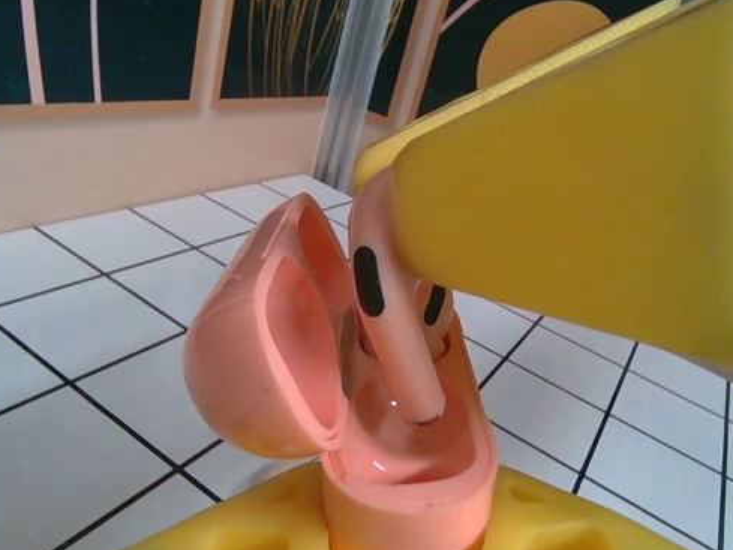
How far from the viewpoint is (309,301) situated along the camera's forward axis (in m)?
0.08

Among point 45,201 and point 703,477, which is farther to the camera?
point 45,201

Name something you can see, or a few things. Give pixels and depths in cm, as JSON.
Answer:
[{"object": "charging case", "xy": [261, 355], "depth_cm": 5.8}]

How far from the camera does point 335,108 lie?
2.770ft

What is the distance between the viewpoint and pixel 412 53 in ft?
2.61

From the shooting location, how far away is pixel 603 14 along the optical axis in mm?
667

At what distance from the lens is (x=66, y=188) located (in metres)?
0.55

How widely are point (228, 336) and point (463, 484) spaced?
0.03 metres

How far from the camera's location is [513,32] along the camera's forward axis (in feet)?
2.37

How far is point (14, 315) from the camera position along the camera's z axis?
0.43m

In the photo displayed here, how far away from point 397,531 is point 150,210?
2.038 feet

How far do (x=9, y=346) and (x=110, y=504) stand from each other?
0.15 m

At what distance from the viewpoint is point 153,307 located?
1.570 feet

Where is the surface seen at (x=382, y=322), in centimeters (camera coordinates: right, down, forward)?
(0.2, 0.6, 7.0)

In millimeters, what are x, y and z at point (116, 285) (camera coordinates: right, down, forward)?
(-205, 9, 492)

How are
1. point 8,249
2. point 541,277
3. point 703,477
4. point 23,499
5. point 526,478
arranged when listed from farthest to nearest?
1. point 8,249
2. point 703,477
3. point 23,499
4. point 526,478
5. point 541,277

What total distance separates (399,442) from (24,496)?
0.30 meters

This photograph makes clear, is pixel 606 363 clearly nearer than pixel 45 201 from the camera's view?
No
